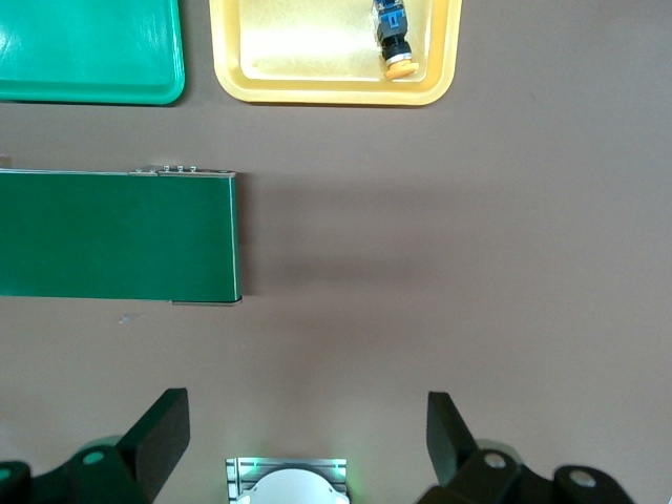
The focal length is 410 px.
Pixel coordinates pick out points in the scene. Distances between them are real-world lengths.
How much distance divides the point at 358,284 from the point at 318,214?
11.1 cm

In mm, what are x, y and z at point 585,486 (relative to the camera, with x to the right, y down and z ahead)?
(56, 53, 92)

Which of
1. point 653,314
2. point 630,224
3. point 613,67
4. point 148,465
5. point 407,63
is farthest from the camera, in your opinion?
point 653,314

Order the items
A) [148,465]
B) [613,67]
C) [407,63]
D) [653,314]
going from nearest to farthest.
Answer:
[148,465] < [407,63] < [613,67] < [653,314]

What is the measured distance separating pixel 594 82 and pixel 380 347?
433 mm

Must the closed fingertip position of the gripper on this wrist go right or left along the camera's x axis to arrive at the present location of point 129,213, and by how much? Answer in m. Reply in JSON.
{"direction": "left", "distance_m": 0.224}

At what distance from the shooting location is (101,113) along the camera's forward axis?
48.3cm

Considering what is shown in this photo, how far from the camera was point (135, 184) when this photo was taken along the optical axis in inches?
17.46

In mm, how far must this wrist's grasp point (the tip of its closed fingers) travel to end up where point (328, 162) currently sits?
383

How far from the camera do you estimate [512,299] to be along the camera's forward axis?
1.872ft

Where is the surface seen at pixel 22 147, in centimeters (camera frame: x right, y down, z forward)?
(-38.9, -13.1, 49.5)

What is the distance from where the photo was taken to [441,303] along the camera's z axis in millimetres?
571

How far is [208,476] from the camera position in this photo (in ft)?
2.22

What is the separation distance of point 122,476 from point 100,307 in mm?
550

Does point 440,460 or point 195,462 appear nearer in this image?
point 440,460

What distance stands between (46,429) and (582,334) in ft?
2.75

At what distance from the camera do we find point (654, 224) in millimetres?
536

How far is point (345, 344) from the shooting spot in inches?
23.33

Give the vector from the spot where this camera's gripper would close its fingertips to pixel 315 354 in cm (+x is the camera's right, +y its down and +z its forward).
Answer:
(-2.3, 8.8, 43.4)

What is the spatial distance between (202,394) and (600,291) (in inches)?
23.71

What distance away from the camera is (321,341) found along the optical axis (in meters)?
0.59

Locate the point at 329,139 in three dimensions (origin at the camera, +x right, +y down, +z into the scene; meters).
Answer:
(-0.012, -0.140, 0.495)

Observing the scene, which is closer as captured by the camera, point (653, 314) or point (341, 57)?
point (341, 57)

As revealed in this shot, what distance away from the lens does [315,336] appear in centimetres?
58.7

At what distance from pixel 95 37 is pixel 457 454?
55.1cm

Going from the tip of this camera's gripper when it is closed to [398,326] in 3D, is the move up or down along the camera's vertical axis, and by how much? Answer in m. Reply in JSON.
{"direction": "down", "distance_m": 0.044}

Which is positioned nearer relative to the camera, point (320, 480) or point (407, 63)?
point (407, 63)
